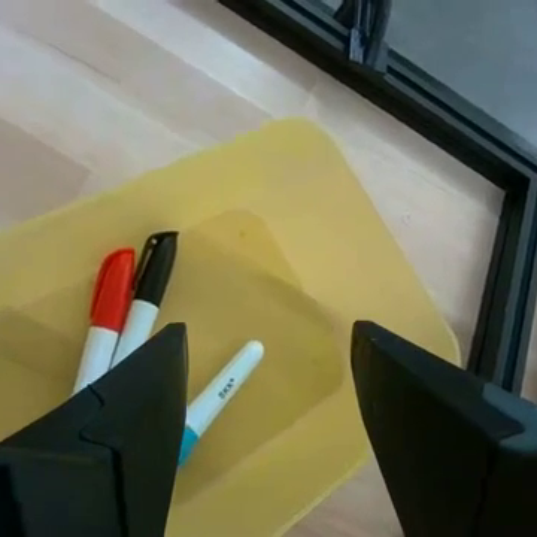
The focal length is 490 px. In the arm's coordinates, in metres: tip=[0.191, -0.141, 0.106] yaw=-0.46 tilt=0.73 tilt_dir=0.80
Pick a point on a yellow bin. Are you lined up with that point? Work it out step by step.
Yellow bin: pixel (57, 322)
Where the gripper would land if lowered vertically: (186, 393)
Gap right in the picture ≈ -0.058 m
Gap up in the picture ≈ 0.028 m
Picture right, in the arm's axes = (cos(yaw), sin(yaw)) = (cos(-0.46), sin(-0.46)) = (0.896, -0.444)
Picture up, in the arm's axes = (-sin(yaw), cos(yaw)) = (0.444, 0.896)
Move = gap right × picture right + gap up × picture up = -0.058 × (0.896, -0.444) + 0.028 × (0.444, 0.896) = (-0.040, 0.051) m
Goal = tip + move = (0.191, -0.141) + (-0.040, 0.051) = (0.151, -0.090) m
Distance to move = √((-0.040)² + 0.051²) = 0.065 m
Lined up (within 0.02 m)? 0.065 ≥ 0.02, so no
